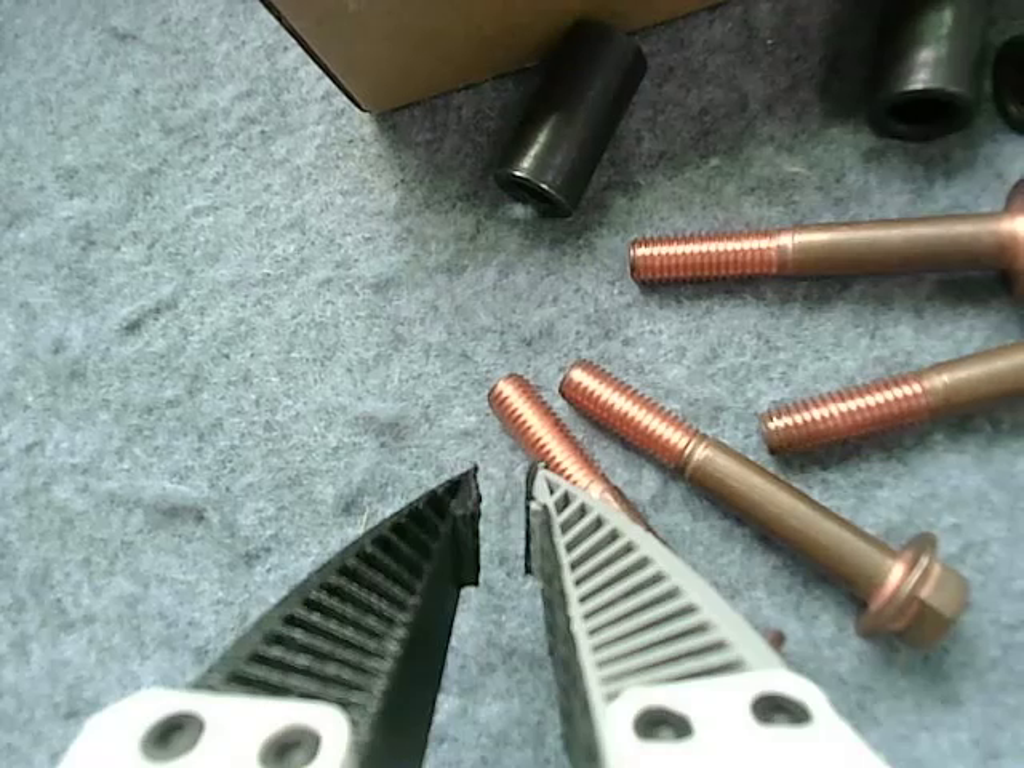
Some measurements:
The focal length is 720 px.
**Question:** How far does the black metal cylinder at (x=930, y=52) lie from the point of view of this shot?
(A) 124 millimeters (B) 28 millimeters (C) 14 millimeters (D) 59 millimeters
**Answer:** (A) 124 millimeters

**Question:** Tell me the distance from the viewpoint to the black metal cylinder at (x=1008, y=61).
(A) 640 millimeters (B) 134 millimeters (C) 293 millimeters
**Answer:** (B) 134 millimeters

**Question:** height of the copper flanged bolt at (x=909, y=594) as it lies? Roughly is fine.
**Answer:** 16 millimeters

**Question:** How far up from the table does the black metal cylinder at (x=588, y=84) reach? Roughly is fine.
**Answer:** 16 millimeters

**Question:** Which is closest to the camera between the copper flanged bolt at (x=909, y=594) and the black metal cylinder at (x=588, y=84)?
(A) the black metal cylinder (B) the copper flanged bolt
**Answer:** (B) the copper flanged bolt

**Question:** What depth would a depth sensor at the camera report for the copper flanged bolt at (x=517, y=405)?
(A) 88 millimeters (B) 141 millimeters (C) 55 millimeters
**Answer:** (B) 141 millimeters

